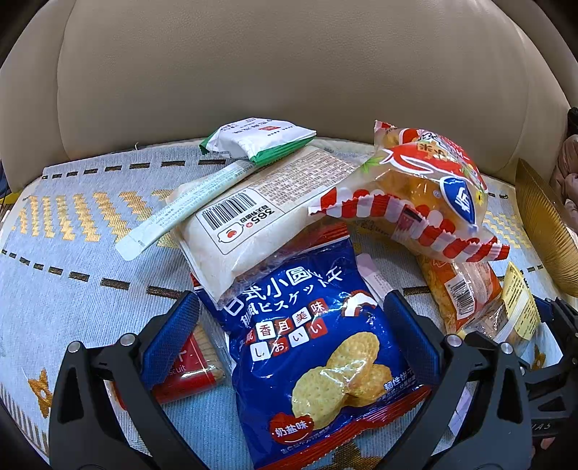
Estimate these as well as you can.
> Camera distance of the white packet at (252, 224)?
4.5 in
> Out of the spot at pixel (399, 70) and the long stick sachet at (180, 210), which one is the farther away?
the spot at pixel (399, 70)
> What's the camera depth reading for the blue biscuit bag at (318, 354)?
3.3 in
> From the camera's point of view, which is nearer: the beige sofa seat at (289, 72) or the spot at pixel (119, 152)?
the beige sofa seat at (289, 72)
